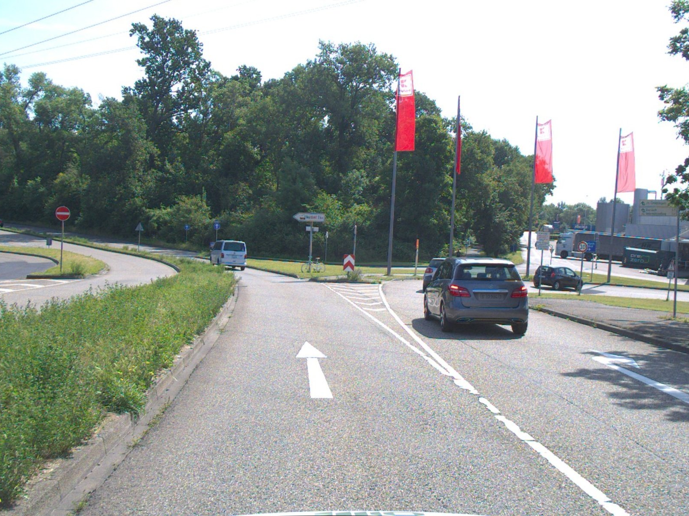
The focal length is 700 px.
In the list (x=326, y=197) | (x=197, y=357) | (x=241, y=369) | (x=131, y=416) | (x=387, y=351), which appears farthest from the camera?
(x=326, y=197)

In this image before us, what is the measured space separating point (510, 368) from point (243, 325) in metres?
6.70

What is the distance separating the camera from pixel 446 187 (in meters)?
75.6

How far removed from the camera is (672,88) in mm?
15023

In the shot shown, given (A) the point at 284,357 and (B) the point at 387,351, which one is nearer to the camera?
(A) the point at 284,357

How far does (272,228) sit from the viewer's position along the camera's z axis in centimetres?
7713

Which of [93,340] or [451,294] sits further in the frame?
[451,294]

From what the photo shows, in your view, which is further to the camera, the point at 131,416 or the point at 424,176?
the point at 424,176

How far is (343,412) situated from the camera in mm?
6891

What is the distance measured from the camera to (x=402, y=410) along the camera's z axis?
7.17 metres

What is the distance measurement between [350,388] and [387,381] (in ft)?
2.55

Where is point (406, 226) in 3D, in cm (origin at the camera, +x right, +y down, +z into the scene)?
(689, -332, 7745)

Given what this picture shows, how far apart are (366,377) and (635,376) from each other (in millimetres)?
3669

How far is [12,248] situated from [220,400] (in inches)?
2821

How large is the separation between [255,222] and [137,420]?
7123 centimetres

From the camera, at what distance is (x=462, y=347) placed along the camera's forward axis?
12.2 metres

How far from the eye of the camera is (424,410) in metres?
7.07

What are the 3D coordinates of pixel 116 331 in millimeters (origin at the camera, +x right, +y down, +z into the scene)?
(-2759, 856, 8387)

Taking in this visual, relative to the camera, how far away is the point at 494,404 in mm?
7386

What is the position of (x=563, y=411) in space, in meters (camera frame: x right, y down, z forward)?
(2.22, 1.48, 7.09)

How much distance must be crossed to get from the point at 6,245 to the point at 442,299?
76775 mm

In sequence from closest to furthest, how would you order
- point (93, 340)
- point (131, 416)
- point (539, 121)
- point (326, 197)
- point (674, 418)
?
point (131, 416) < point (674, 418) < point (93, 340) < point (539, 121) < point (326, 197)

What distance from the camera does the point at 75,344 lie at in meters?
7.49
